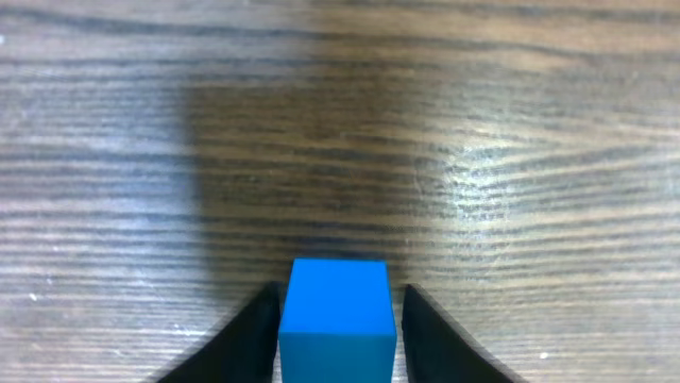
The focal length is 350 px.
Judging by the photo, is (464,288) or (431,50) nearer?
(431,50)

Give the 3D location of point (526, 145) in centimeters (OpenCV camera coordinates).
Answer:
(4.5, -1.2, 8.4)

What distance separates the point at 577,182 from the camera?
0.088m

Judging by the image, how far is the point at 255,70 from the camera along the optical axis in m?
0.077

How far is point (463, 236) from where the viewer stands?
94 mm

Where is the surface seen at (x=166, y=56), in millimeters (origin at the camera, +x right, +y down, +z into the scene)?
(-38, -30, 76)

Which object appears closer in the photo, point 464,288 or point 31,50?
point 31,50

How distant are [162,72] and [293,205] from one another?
0.043m

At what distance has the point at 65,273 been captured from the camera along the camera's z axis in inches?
3.93

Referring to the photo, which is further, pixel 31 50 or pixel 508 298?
pixel 508 298

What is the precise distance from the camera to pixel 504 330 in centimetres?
10.7

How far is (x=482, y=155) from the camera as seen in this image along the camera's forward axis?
0.085 metres

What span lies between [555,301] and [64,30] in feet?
0.470

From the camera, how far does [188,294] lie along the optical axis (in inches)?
4.04

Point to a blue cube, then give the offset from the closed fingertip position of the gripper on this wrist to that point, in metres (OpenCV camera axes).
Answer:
(338, 320), offset (0.000, -0.003, -0.023)

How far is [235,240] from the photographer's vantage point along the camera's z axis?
0.095m

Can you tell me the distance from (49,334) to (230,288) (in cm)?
6.3

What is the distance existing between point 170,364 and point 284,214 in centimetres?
7.0
